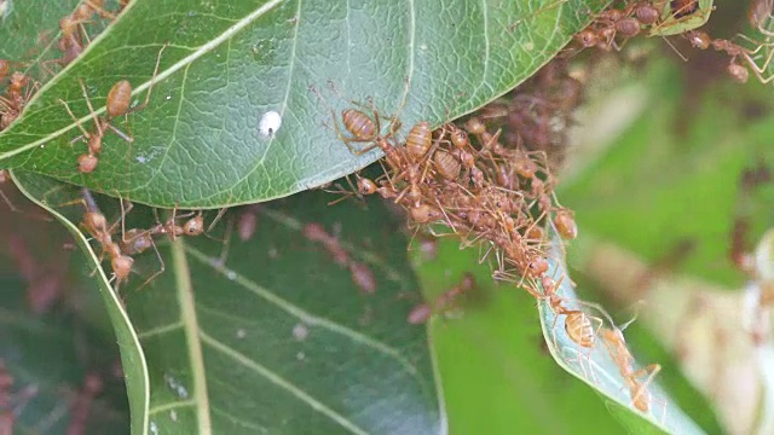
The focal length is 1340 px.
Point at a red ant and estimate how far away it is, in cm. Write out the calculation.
Location: (105, 122)
Edge pixels: (78, 166), (165, 45)
Size in pixels = √((165 - 78)² + (166 - 45)²) = 149 px
Real size ≈ 1.1 cm
Depth = focal length · real size / size in pixels = 1340 · 1.1 / 149 = 9.9 cm
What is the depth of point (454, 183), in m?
0.112
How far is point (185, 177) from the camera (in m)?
0.098
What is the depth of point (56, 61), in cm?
9.9
